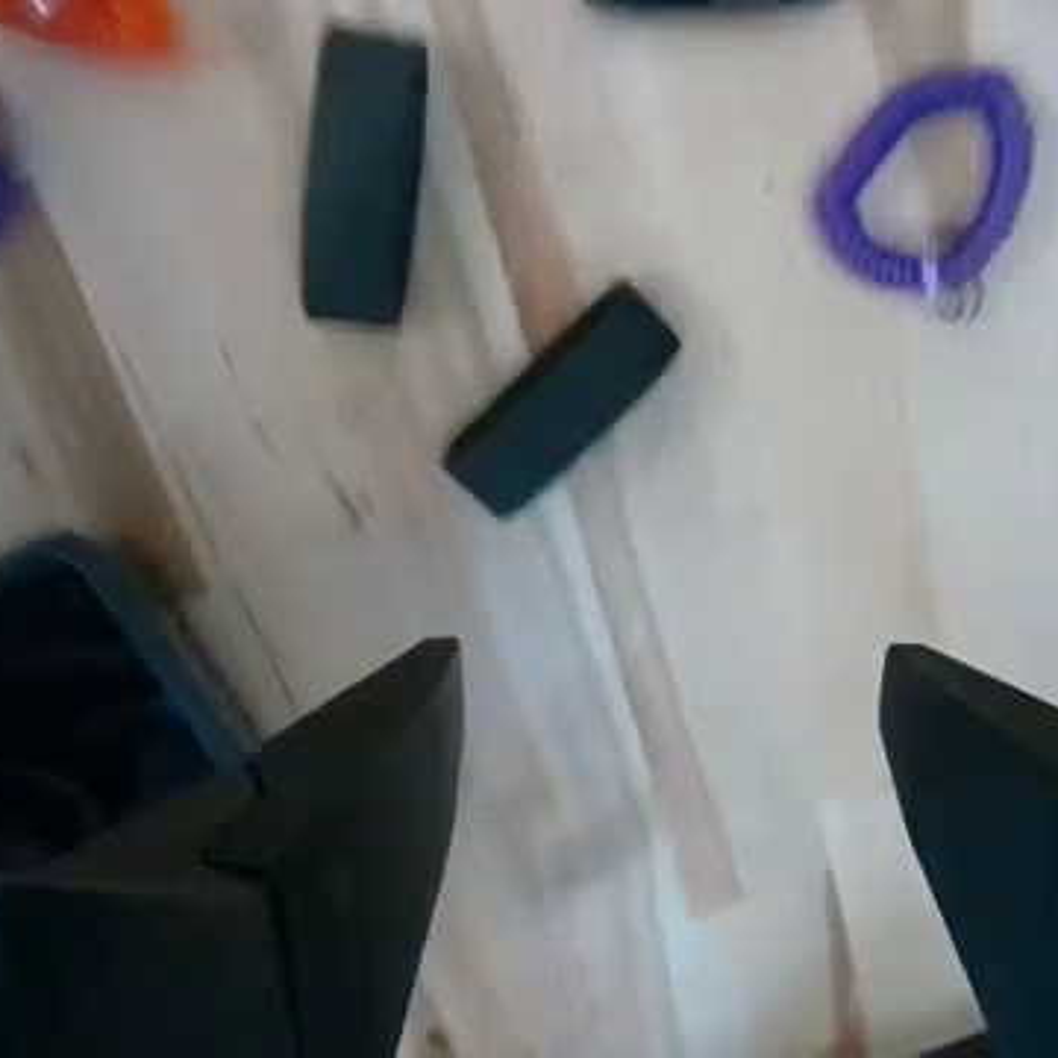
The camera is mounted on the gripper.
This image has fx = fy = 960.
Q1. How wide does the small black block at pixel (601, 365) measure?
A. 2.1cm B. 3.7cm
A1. A.

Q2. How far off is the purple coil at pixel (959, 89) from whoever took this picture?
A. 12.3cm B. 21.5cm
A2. B.

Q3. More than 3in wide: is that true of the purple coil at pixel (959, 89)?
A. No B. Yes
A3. A.

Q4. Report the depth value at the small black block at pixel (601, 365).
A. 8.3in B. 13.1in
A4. A.

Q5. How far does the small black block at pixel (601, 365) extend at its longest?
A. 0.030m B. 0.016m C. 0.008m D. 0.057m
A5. D.

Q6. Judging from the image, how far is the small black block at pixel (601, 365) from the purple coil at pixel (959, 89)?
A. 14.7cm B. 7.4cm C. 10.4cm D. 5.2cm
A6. C.

